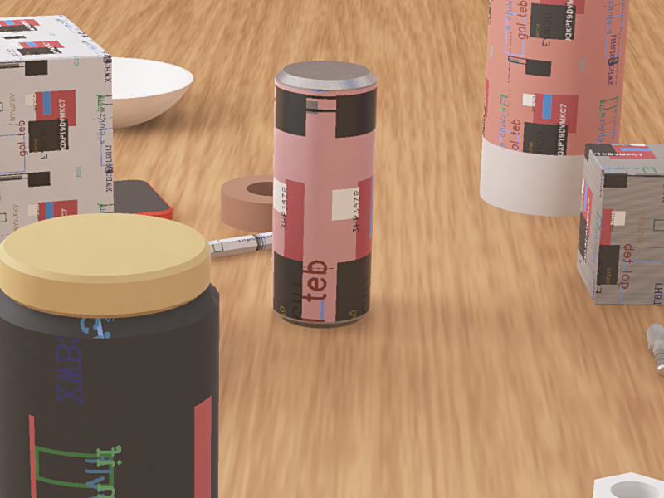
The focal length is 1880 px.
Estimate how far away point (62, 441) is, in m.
0.633
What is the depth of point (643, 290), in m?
1.034
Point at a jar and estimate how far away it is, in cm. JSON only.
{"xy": [108, 359], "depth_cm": 62.3}
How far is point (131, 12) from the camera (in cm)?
178.3
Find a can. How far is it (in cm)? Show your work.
Location: (323, 192)
Edges: (321, 328), (326, 61)
Apparent size = sqrt((326 - 321)^2 + (328 - 61)^2) = 267 px
True size ≈ 14.0 cm
Distance from the camera = focal length * true size / apparent size = 1880 * 14.0 / 267 = 98.6 cm
